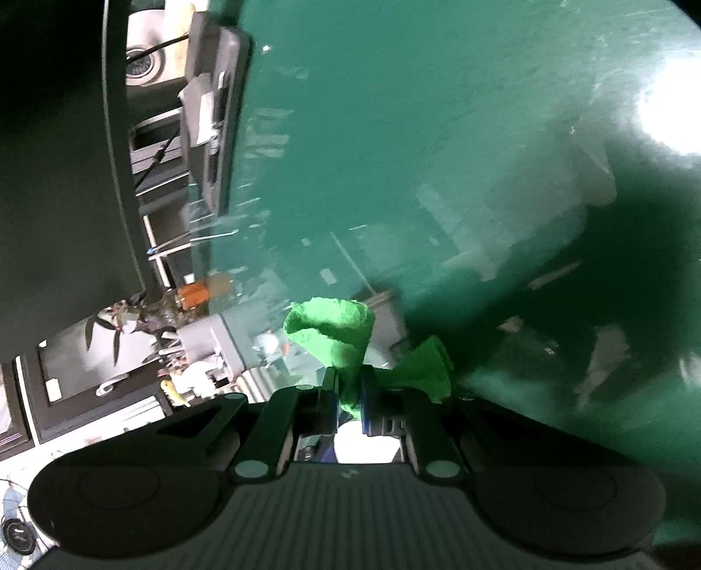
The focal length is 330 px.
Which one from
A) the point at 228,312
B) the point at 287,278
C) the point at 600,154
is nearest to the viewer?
the point at 600,154

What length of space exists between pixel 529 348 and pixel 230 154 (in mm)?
316

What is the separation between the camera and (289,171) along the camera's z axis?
0.228 m

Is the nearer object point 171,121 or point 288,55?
point 288,55

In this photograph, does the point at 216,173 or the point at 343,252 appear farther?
the point at 216,173

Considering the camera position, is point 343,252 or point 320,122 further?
point 343,252

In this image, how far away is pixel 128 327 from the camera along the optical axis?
2.013 feet

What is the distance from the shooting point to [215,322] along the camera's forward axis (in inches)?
22.89

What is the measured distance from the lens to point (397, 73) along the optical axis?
0.409 ft

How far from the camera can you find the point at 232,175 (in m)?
0.319

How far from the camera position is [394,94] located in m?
0.132

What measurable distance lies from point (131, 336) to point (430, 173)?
4.953ft

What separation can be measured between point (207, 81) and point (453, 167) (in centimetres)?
28.5

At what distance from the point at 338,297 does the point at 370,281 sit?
0.138ft

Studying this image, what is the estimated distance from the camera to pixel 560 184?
92 millimetres

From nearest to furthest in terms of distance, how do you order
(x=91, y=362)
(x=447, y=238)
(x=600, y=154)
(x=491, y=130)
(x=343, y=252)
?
(x=600, y=154)
(x=491, y=130)
(x=447, y=238)
(x=343, y=252)
(x=91, y=362)

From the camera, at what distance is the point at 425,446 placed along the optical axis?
0.065m

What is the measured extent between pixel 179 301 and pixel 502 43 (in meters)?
0.677

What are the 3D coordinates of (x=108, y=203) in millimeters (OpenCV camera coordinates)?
(-269, -106, 281)

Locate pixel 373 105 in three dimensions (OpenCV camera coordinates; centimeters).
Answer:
(1.2, -9.8, 14.4)

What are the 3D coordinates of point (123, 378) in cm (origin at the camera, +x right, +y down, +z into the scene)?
(-82.9, 29.2, 96.3)

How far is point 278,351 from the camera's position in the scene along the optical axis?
15.14 inches

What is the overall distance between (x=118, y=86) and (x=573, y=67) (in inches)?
12.41
